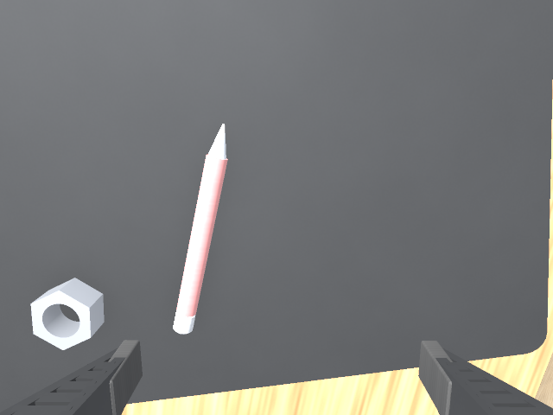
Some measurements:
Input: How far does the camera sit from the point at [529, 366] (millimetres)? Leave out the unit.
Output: 187
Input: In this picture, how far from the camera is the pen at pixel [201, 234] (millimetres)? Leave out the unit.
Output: 162
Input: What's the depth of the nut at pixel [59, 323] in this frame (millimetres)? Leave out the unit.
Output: 175
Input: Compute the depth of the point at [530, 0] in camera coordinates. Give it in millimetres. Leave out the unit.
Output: 148
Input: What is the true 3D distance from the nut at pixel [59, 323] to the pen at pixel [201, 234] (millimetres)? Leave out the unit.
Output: 82
